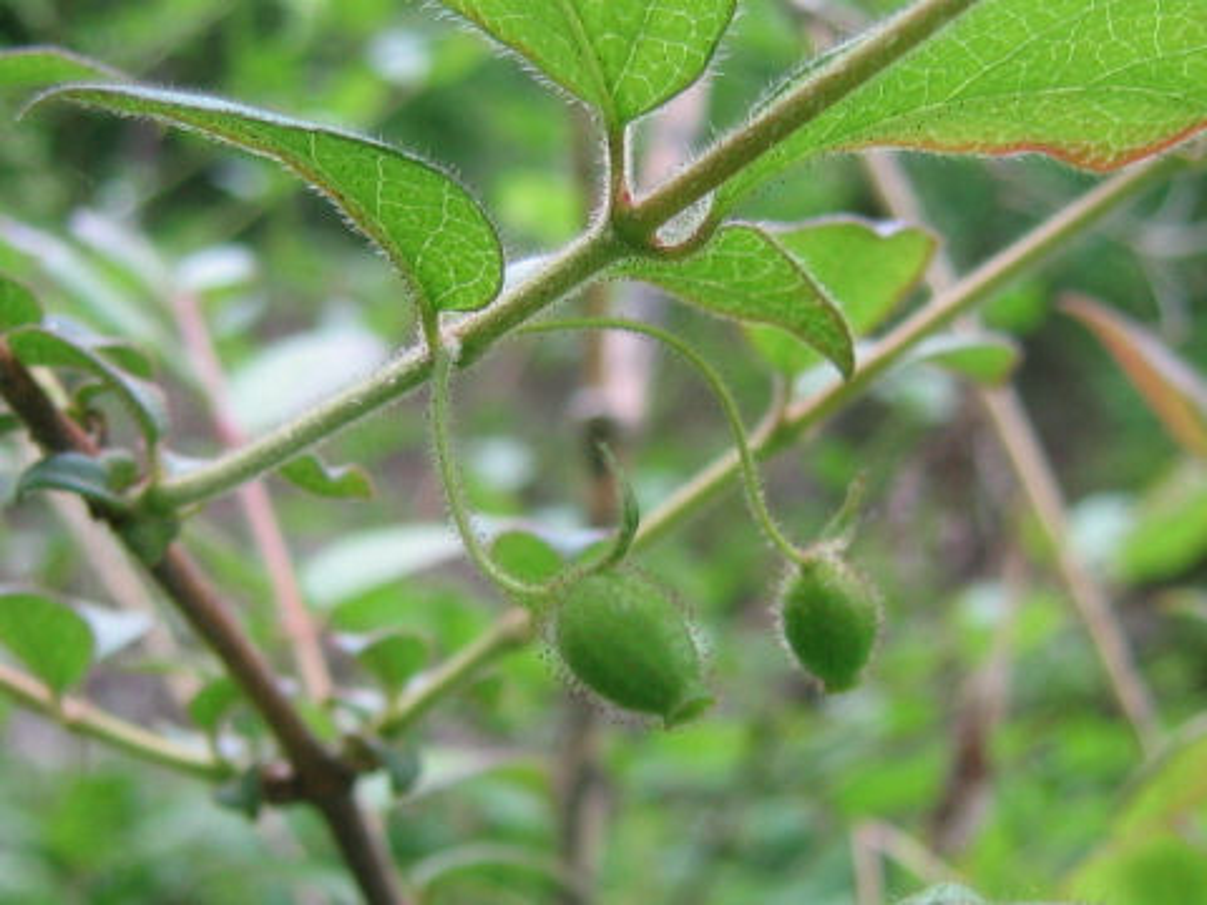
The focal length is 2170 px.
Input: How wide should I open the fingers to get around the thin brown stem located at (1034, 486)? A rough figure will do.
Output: approx. 3 millimetres
